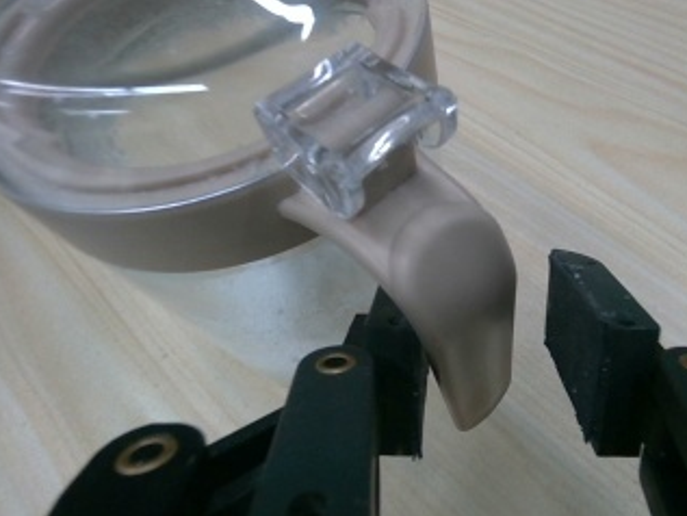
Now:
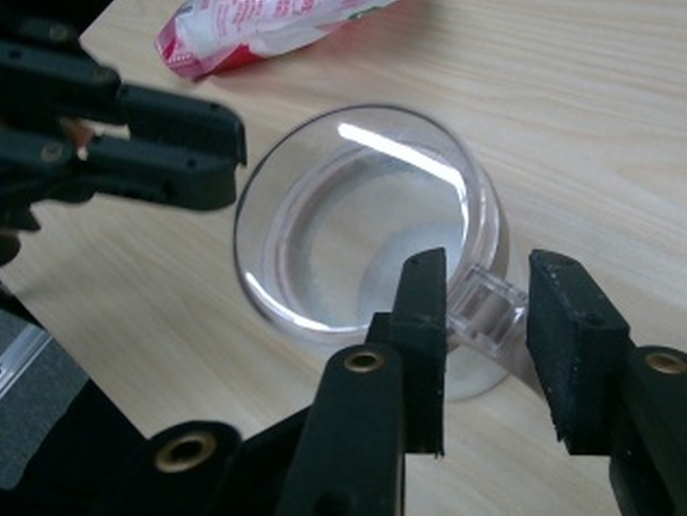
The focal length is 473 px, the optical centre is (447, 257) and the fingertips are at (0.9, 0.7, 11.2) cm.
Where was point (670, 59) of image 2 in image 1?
[672, 47]
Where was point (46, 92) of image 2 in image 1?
out of view
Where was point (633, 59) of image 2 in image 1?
[631, 38]
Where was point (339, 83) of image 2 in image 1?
out of view
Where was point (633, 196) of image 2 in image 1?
[604, 178]
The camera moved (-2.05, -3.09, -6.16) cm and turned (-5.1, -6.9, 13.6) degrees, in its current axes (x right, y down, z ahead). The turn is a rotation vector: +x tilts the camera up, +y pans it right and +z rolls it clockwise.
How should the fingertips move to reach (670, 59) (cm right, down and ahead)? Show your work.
Same point in image 1: (672, 47)
Lens distortion: small
Corrected for the turn = (672, 47) rotated by (5.1, 6.9, -13.6) degrees = (691, -82)
Shift in y = -82 - 59 = -141 px
Pixels from centre = -82 - 257 = -339 px
Depth = (focal length * move down - pixels from centre * move ahead) / shift = (473 * (-3.09) - (-339) * (-6.16)) / (-141) = (-1461.57 - 2088.24) / (-141) = -3549.81 / (-141) = 25.2 cm
Right of the camera = (x - centre x) * depth / focal length = (670 - 447) * 25.2 / 473 = 11.9 cm
Down from the camera = (y - centre y) * depth / focal length = (59 - 257) * 25.2 / 473 = -10.5 cm
From the fingertips = (right, down, depth) - fingertips = (11.9, -10.5, 25.2) - (0.9, 0.7, 11.2) = (11.0, -11.2, 14.0) cm
Would closing now pinch that exact spot? no
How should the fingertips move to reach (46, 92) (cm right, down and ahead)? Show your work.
Same point in image 1: out of view, so can't triangulate
Estimated depth ~ 15.1 cm
Right of the camera ~ -13.0 cm
Down from the camera ~ -5.3 cm
From the fingertips = (right, down, depth) - fingertips = (-13.0, -5.3, 15.1) - (0.9, 0.7, 11.2) = (-13.9, -6.0, 3.9) cm
Would closing now pinch that exact spot? no
